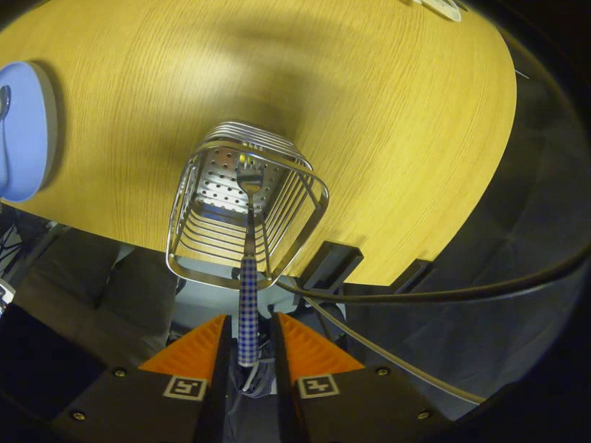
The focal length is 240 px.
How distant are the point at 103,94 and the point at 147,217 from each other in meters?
0.16

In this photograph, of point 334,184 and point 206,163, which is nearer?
point 206,163

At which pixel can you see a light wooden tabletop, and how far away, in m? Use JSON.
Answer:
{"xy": [233, 65], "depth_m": 0.146}

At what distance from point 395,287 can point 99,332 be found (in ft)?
1.67

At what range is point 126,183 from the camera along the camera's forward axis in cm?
19.3

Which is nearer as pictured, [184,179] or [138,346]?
[184,179]

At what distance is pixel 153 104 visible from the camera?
0.15 metres

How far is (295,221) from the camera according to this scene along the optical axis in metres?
0.26

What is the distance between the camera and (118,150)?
169mm

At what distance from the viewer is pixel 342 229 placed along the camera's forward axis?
0.27 metres

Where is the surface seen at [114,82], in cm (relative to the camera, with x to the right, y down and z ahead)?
(-15.0, -14.7, 12.6)

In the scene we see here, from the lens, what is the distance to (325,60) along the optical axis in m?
0.15

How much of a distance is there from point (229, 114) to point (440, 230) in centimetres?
32.2

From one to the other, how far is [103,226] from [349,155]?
0.969 feet

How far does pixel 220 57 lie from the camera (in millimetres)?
139

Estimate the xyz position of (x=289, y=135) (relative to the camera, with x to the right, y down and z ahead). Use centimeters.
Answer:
(-0.3, -8.7, 19.5)

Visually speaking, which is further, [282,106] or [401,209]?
[401,209]

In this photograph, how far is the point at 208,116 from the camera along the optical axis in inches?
6.76
